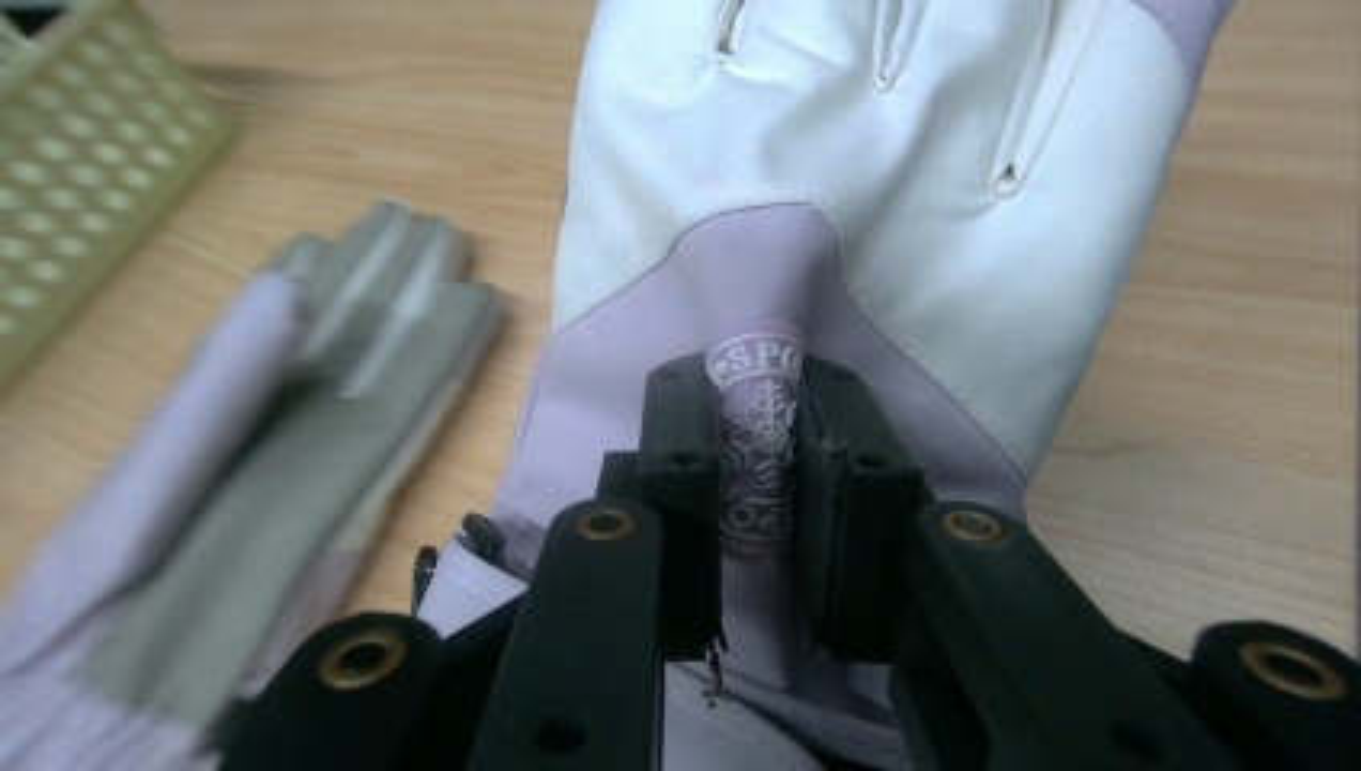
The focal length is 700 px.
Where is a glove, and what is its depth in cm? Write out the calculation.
Location: (197, 570)
Opposite edges: (141, 432), (345, 588)
Apparent size = sqrt((345 - 141)^2 + (588 - 432)^2) = 257 px
Real size ≈ 7.5 cm
Depth = focal length * real size / apparent size = 700 * 7.5 / 257 = 20.4 cm
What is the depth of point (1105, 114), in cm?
11.0
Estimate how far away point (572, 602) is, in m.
0.059
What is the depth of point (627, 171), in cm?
11.8
